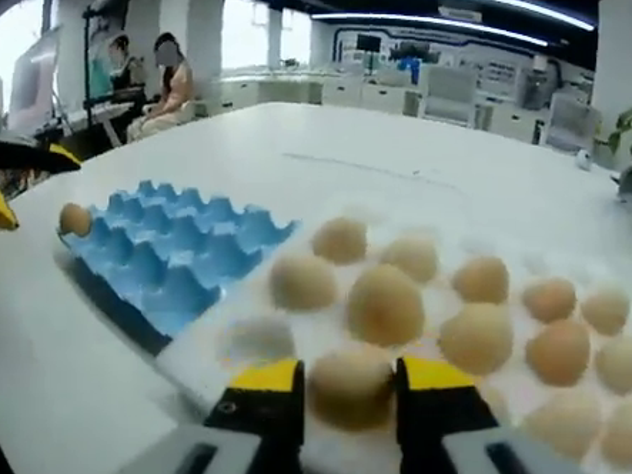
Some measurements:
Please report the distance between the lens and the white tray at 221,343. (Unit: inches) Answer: 5.8 inches
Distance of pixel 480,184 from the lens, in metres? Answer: 0.428 metres
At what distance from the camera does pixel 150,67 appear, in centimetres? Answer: 377.1 centimetres
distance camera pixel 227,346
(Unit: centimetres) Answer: 14.6 centimetres
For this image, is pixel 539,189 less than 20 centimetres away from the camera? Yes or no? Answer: No
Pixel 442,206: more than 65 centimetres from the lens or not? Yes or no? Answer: No
